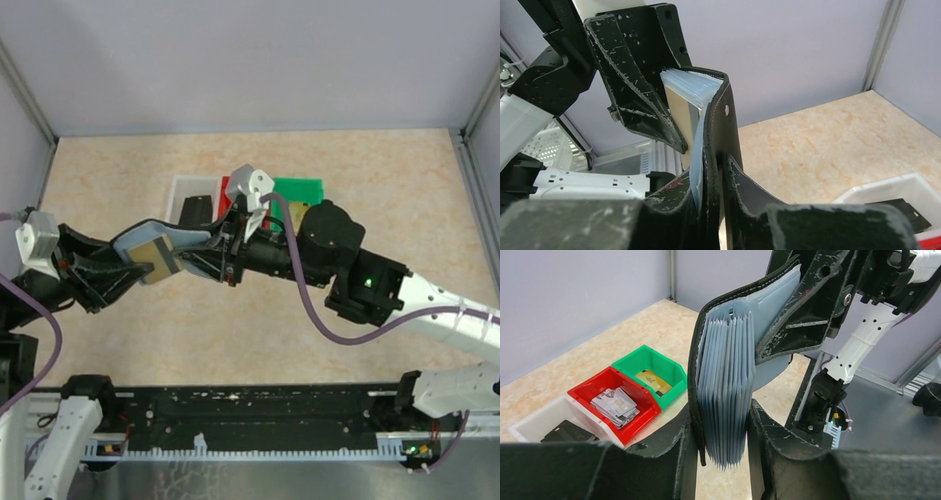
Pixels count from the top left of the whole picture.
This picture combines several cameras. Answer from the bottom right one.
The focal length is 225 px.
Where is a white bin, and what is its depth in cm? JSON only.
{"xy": [536, 427], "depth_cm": 47.7}
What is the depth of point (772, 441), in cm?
7.9
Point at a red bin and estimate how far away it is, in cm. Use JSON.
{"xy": [586, 393], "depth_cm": 55.6}
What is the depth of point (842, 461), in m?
0.032
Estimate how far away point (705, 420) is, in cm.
11.1
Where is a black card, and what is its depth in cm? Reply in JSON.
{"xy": [565, 431], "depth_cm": 50.6}
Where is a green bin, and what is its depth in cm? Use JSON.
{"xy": [650, 361], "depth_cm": 68.2}
